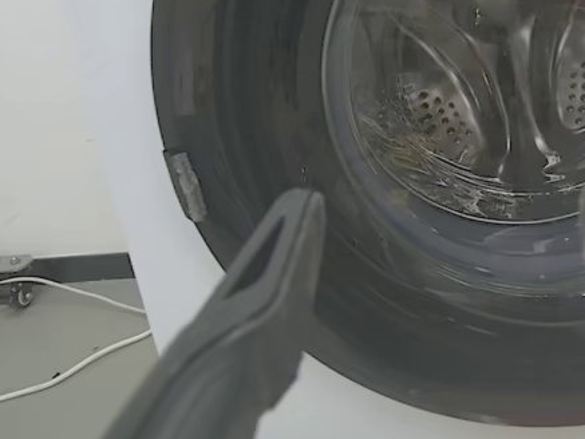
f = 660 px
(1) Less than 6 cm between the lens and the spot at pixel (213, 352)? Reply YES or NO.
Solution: NO
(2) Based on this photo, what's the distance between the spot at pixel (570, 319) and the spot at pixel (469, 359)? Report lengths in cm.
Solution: About 8.0 cm, straight-line.
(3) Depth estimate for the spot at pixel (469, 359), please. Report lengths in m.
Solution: Its depth is about 0.471 m.
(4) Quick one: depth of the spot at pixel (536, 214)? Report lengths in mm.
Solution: It's 497 mm away.
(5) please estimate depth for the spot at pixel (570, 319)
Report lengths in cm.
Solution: That's 45.4 cm.
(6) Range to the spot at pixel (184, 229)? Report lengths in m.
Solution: That's 0.492 m.
